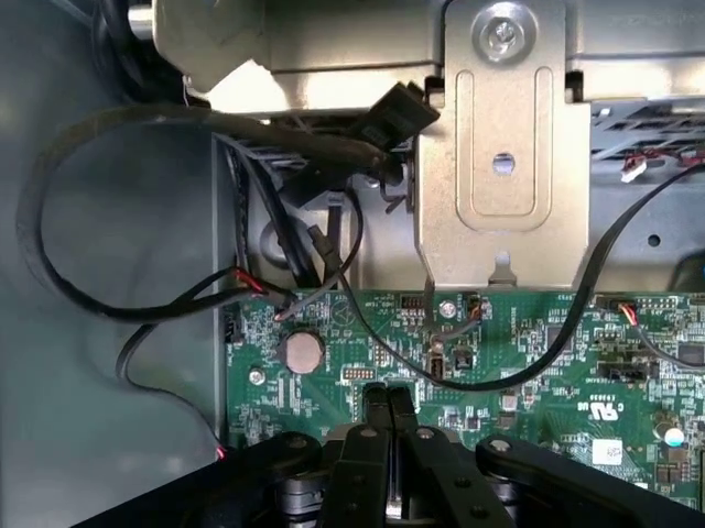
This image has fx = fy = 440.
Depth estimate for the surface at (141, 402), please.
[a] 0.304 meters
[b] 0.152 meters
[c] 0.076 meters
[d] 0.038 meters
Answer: b
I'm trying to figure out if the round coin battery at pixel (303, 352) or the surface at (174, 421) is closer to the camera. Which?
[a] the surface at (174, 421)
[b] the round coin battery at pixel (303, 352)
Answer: a
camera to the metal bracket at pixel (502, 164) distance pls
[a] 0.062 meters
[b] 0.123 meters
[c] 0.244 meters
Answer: b
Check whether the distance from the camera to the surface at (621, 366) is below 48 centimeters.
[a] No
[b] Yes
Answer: b
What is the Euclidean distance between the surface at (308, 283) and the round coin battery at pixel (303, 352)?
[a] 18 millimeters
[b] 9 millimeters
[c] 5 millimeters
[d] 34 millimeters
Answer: d
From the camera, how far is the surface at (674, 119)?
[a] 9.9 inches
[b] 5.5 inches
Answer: b
